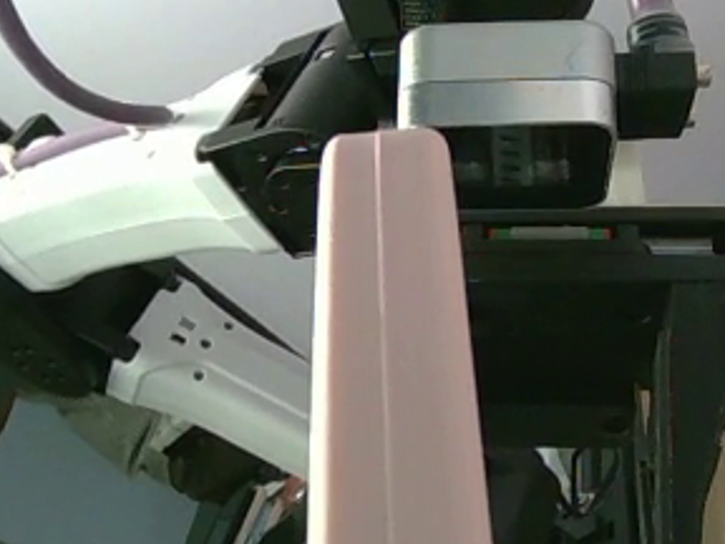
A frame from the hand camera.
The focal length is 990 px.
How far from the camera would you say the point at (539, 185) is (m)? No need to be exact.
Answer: 0.20 m
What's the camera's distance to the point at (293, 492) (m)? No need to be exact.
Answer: 1.06 m
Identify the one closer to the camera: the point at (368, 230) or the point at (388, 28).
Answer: The point at (368, 230)
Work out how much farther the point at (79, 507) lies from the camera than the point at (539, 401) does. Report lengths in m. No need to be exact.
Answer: 3.13 m
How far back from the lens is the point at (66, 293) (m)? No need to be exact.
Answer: 0.51 m
